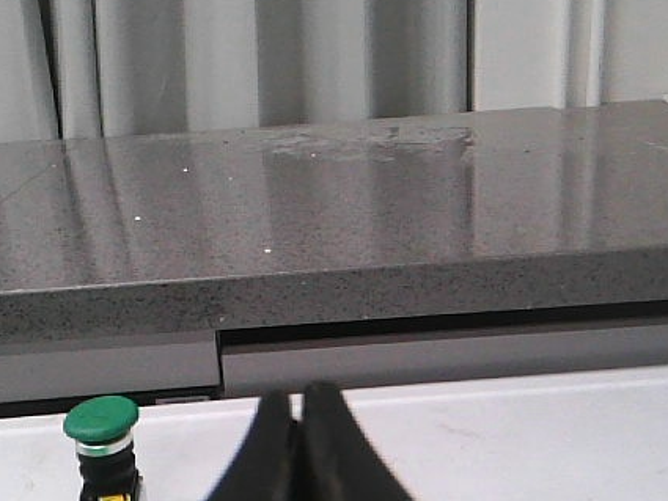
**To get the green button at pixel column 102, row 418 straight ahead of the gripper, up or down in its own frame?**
down

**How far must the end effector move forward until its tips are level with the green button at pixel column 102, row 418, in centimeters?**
24.3

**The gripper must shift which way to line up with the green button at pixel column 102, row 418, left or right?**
left

